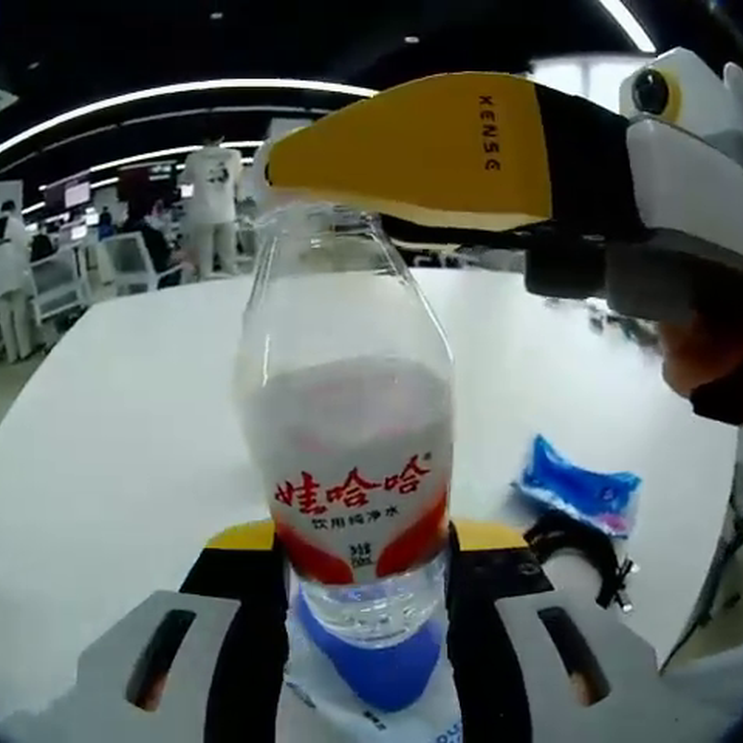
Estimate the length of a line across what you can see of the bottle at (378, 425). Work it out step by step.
Actual size ≈ 4.9 cm
Edges: (243, 425), (452, 425)
Size in pixels = 452 - 243 = 209 px
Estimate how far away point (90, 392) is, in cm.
38.8
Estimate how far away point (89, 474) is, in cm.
26.2
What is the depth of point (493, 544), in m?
0.08
